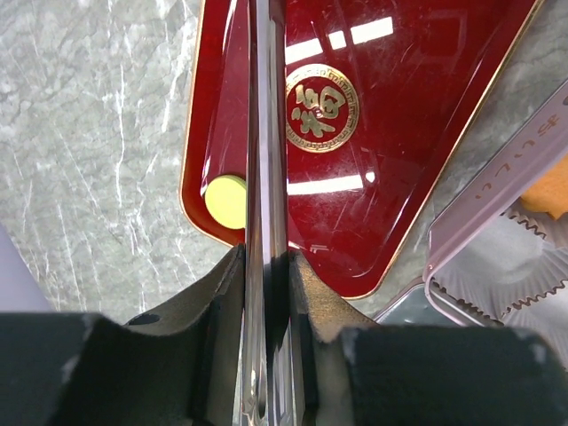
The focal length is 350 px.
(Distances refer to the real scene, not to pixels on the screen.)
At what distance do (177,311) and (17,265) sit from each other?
50.9 cm

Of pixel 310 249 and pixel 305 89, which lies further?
pixel 310 249

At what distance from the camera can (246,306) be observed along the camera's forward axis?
14.1 cm

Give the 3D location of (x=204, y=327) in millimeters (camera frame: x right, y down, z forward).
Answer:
(-17, 24, 73)

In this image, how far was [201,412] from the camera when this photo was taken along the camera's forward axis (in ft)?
0.252

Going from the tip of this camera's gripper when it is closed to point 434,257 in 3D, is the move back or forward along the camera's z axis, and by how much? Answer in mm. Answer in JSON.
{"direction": "forward", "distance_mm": 39}

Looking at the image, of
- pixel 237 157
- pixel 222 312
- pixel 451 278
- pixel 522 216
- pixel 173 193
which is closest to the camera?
pixel 222 312

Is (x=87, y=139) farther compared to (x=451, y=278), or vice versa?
(x=87, y=139)

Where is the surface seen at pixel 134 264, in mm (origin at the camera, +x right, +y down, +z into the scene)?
(-159, 52, 370)

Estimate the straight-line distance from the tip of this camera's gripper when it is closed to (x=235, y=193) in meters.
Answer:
0.125

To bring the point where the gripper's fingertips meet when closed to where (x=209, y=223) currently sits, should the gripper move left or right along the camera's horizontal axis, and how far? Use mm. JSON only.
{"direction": "left", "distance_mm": 55}

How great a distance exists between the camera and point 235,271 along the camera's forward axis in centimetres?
11.6

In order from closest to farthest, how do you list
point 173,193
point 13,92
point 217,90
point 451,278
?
point 451,278 < point 217,90 < point 173,193 < point 13,92

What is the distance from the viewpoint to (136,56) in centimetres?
26.0

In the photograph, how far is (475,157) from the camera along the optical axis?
8.01 inches

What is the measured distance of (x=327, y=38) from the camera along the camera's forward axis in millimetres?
204

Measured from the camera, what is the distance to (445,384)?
31 mm

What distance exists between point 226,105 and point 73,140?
0.177 m

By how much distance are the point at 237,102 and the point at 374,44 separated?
0.319ft

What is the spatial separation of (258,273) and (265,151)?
0.050 m

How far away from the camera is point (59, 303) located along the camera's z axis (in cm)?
47.3

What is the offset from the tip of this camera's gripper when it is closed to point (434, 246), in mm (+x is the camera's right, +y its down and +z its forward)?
(92, 0, 48)

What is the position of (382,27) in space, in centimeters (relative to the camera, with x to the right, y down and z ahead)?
(5.5, -10.4, 19.1)

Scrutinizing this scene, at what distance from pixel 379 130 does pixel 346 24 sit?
6.4cm

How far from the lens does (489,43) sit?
0.175m

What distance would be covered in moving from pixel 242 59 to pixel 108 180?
18.7cm

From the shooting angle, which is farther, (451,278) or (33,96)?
(33,96)
